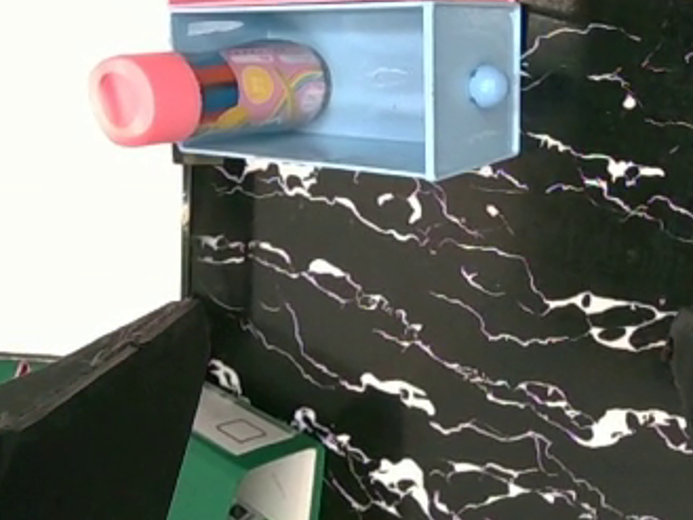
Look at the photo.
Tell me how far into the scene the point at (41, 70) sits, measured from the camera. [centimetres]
50.3 cm
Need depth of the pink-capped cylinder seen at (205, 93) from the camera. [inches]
15.4 in
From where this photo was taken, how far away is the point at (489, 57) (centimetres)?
36.4 cm
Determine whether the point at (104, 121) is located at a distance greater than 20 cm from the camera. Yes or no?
Yes
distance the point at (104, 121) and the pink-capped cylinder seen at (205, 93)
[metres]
0.047 m
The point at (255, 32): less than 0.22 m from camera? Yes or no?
No
